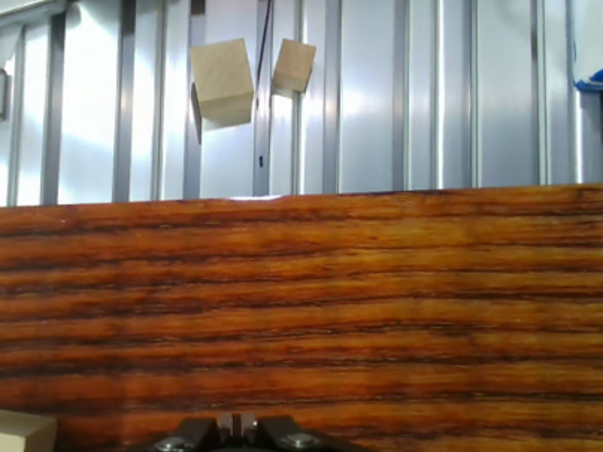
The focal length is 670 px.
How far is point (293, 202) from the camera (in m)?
0.384
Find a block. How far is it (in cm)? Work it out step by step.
Location: (296, 54)
Opposite edges: (287, 89), (299, 44)
Apparent size = √((299 - 287)² + (89 - 44)²) = 47 px
True size ≈ 2.5 cm
Depth = focal length × true size / apparent size = 670 × 2.5 / 47 = 35.6 cm
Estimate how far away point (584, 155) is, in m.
0.392
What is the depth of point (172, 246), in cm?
38.0
